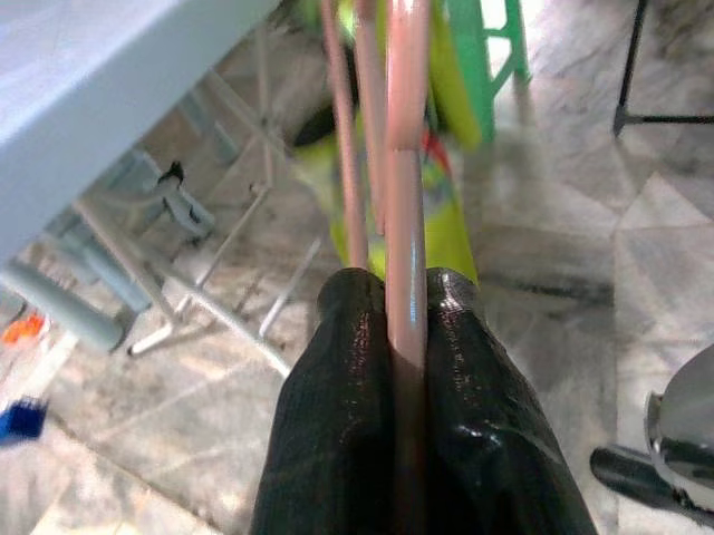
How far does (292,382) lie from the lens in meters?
0.064

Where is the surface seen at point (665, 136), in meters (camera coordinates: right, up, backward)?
(0.743, 0.315, -1.091)

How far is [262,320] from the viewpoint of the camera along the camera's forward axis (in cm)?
107.7

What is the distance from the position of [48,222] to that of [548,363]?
834 millimetres

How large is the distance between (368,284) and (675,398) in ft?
1.468

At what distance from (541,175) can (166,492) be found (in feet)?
3.628

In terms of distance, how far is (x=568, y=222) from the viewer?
102.4 centimetres

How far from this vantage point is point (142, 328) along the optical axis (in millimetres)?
1159

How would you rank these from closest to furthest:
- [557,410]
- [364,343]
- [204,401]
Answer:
1. [364,343]
2. [557,410]
3. [204,401]

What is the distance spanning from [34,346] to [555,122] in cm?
154.3

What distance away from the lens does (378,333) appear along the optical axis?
2.74 inches

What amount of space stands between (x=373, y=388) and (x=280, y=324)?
1.021 meters

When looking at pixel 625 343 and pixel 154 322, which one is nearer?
pixel 625 343

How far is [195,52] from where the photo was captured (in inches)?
11.50

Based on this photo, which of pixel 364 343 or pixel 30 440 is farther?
pixel 30 440

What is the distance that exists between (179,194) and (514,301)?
2.333 ft

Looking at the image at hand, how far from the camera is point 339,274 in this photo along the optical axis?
8.5cm

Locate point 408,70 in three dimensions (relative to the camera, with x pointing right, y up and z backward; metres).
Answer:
(0.008, 0.031, -0.071)

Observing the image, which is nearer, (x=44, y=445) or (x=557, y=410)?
(x=557, y=410)

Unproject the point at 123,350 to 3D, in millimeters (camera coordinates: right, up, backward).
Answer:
(-598, -214, -1133)

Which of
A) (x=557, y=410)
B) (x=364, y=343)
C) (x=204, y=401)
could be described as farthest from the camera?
(x=204, y=401)

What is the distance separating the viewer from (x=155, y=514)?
88.1 cm

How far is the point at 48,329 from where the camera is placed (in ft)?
4.096
